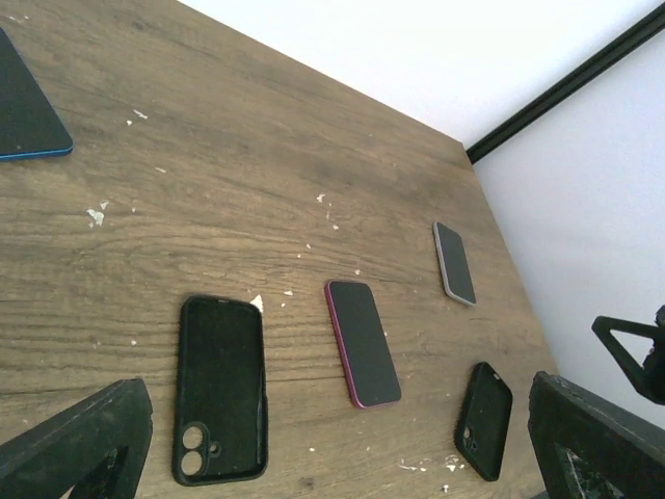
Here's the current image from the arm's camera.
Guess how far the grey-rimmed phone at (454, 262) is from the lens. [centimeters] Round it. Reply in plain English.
The camera is 68 centimetres from the grey-rimmed phone at (454, 262).
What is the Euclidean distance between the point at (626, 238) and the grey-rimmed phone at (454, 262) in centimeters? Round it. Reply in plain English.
~34 centimetres
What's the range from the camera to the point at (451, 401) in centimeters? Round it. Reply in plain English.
The point at (451, 401) sits about 52 centimetres away.
